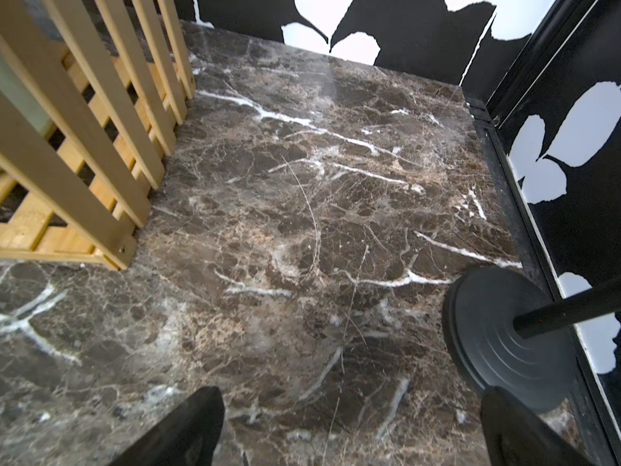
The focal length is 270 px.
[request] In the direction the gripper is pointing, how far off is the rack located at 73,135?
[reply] About 8.7 centimeters.
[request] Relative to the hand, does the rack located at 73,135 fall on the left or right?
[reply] Left.
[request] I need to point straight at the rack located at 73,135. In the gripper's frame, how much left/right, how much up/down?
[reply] Left by 14.7 centimeters, up by 7.3 centimeters.
